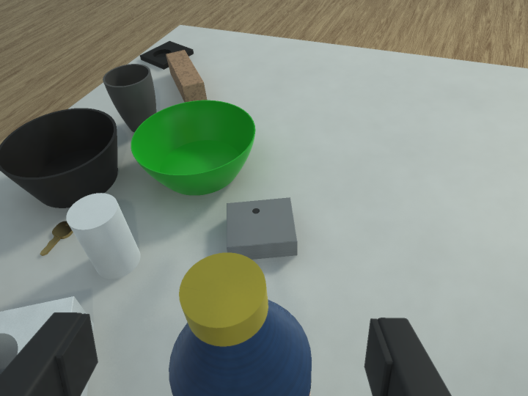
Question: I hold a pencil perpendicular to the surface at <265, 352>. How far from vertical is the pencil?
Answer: 64°

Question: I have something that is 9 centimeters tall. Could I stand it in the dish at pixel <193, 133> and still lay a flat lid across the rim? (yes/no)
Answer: No

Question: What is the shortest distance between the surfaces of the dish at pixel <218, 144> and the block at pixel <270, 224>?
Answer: 3 centimeters

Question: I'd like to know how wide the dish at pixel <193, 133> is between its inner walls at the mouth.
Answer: 13 centimeters

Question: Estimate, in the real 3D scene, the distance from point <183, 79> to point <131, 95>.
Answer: 10 centimeters

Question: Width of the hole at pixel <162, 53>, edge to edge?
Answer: 3 centimeters

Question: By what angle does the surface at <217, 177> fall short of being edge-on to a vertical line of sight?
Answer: 22°

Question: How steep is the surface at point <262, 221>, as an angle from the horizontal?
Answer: 0°

